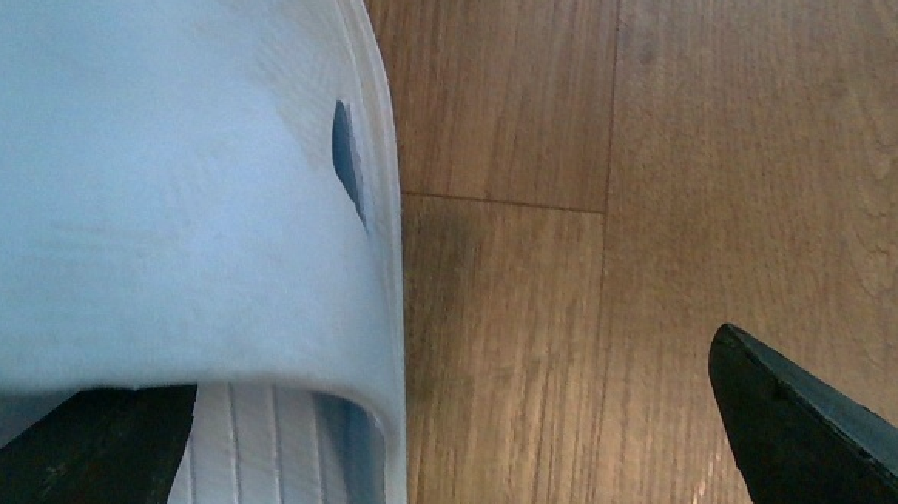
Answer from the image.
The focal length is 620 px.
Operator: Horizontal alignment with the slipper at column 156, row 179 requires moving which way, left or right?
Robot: left
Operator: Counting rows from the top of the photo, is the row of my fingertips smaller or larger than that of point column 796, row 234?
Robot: larger
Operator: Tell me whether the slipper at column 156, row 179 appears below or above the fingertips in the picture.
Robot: above
